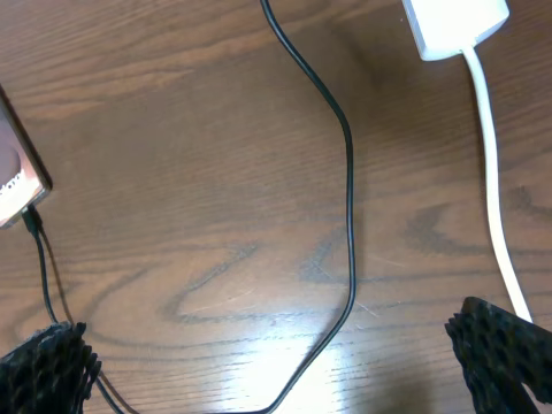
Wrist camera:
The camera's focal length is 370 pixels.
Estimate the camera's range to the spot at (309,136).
33.2 centimetres

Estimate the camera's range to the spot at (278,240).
32.9 centimetres

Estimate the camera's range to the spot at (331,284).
31.7 centimetres

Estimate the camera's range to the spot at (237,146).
34.5 centimetres

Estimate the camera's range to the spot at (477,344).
8.8 centimetres

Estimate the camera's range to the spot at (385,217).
31.3 centimetres

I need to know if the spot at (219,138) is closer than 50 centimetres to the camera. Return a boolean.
true

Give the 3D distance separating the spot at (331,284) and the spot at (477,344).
23.2 centimetres

